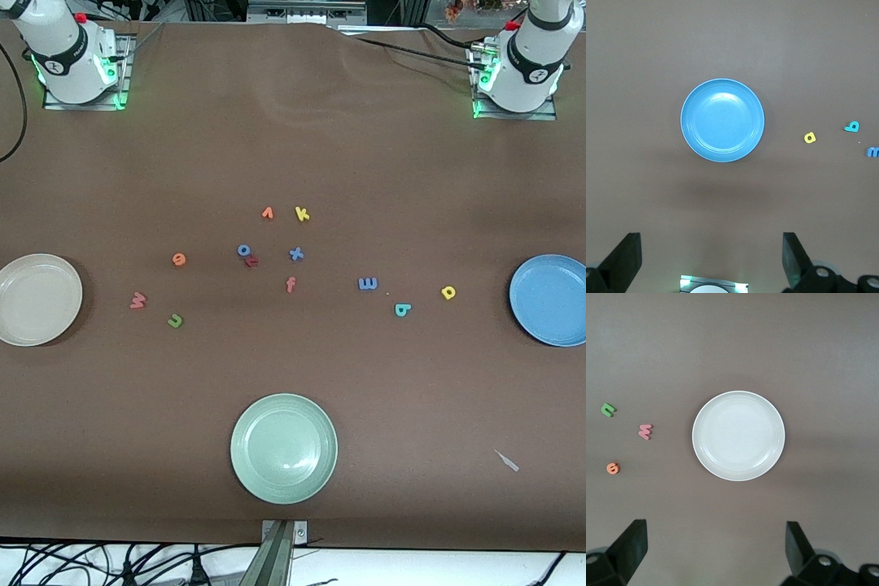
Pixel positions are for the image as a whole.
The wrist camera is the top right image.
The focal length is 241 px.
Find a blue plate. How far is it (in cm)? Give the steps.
Location: (722, 120)
Edges: (680, 120), (764, 120)
Size in pixels = 764 − 680 = 84 px
Actual size ≈ 19.9 cm
Distance from the camera = focal length × actual size ÷ size in pixels = 241 × 19.9 ÷ 84 = 57.1 cm
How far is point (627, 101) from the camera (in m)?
0.59
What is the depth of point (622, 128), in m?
0.60
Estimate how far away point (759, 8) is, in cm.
53.7
